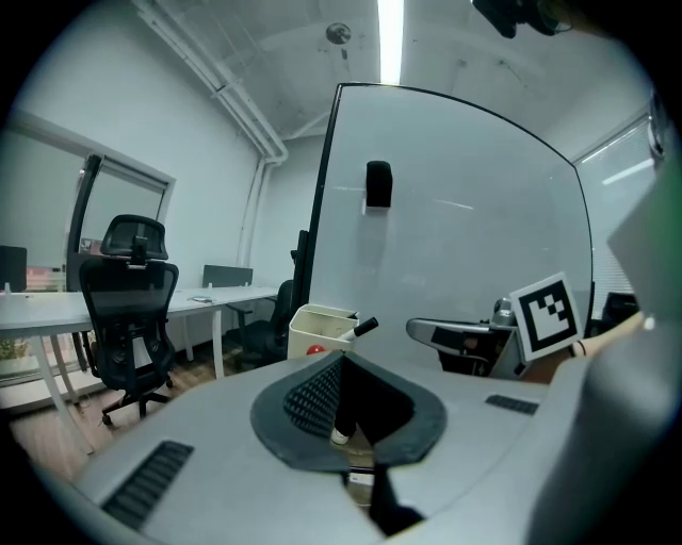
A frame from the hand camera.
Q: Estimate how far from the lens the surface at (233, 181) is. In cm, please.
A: roughly 172.7 centimeters
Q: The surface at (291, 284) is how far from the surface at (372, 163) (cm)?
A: roughly 99.5 centimeters
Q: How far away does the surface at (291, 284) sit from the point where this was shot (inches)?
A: roughly 45.2 inches
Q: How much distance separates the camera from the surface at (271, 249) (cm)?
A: roughly 220.9 centimeters
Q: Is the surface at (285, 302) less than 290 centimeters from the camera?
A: yes
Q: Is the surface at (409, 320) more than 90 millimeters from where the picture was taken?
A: yes
